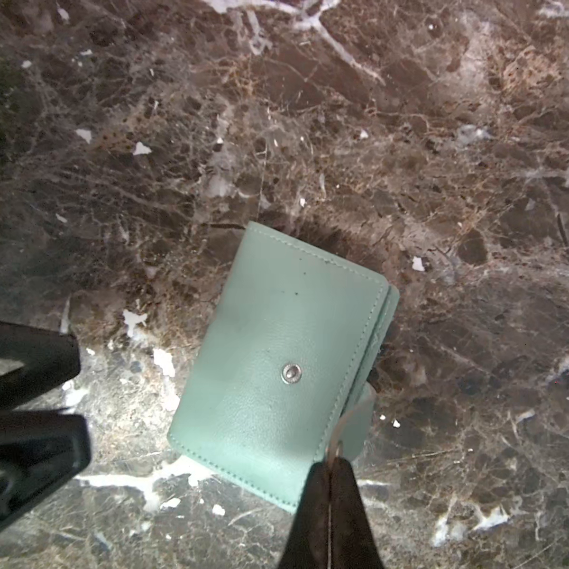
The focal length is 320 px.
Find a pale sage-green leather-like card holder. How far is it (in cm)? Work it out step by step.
Pixel: (303, 313)
Edge pixels: (246, 488), (335, 256)
Span in the image = √((335 - 246)² + (488 - 256)²) = 248 px
Actual span ≈ 10.6 cm
Distance = focal length × actual span / span in the image = 320 × 10.6 / 248 = 13.7 cm
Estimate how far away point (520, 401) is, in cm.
17.1
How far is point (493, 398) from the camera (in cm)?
17.1
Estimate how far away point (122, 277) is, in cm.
16.0
